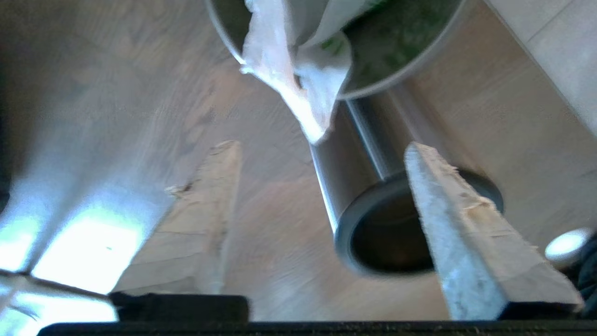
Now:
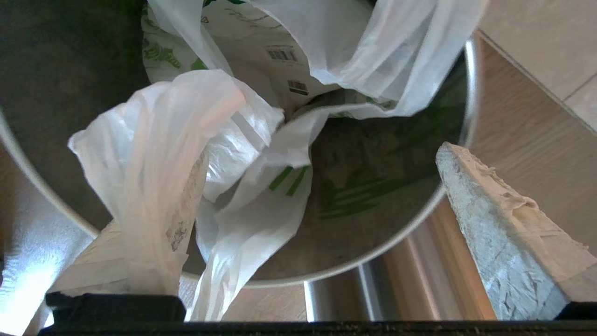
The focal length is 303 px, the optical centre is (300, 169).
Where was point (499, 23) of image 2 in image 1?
out of view
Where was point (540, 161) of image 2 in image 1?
[504, 100]
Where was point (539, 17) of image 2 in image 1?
out of view
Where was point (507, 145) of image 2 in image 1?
[480, 82]
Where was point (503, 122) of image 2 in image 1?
[478, 59]
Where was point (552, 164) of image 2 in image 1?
[514, 103]
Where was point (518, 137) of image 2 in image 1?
[489, 75]
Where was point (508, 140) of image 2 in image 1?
[481, 77]
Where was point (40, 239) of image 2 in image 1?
[56, 154]
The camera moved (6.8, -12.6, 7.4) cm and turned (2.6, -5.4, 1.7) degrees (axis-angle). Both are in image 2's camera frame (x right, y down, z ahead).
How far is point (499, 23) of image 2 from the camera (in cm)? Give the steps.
Match in image 1: out of view, so can't triangulate
Estimated depth: about 40.2 cm
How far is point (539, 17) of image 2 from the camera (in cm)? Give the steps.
Match in image 1: out of view, so can't triangulate
Estimated depth: about 40.0 cm
